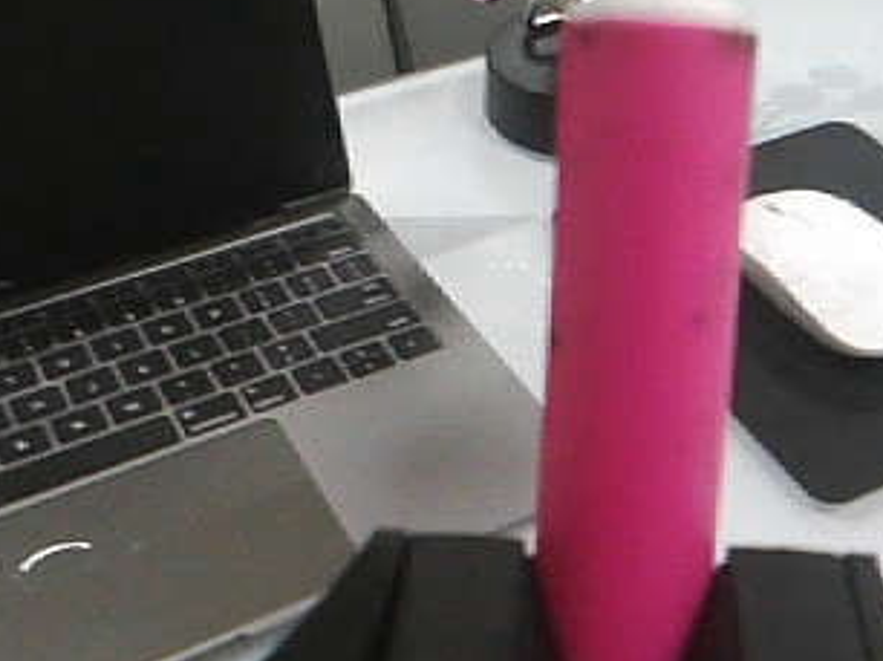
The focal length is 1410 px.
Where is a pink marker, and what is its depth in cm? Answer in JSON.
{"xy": [659, 59], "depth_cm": 9.6}
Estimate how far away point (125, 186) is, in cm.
56.0
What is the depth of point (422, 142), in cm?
66.5
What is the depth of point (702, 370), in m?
0.103
